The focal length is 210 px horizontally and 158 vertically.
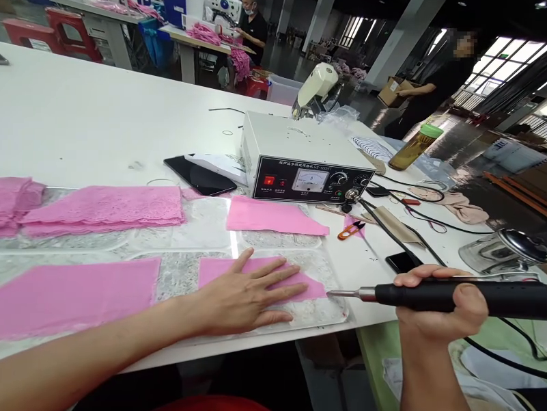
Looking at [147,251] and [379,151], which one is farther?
[379,151]

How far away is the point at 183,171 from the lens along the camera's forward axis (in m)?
0.501

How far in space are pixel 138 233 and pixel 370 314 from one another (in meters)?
0.381

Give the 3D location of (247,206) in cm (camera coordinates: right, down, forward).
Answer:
(-4.5, 0.4, 39.8)

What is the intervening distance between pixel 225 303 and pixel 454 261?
1.700ft

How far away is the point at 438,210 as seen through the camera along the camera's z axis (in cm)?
62.2

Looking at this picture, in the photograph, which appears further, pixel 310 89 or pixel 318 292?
pixel 310 89

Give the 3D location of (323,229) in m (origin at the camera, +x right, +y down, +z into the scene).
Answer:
(0.098, 0.063, 0.403)

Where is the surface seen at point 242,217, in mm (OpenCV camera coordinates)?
(-52, 28, 375)

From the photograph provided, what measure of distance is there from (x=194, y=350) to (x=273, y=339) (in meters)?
0.090

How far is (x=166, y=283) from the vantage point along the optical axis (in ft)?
0.877

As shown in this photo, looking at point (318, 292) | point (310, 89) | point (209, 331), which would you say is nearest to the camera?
point (209, 331)

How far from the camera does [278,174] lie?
410mm

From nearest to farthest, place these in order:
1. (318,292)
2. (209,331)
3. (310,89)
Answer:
(209,331) < (318,292) < (310,89)

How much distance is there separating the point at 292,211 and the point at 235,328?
28.2 centimetres

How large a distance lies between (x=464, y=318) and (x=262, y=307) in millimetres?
196

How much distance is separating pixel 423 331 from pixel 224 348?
8.60 inches

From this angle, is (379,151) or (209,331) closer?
(209,331)

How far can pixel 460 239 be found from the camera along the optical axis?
0.525m

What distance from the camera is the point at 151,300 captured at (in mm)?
247

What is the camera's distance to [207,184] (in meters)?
0.498

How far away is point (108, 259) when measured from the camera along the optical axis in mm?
276

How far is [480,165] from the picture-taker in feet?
19.932
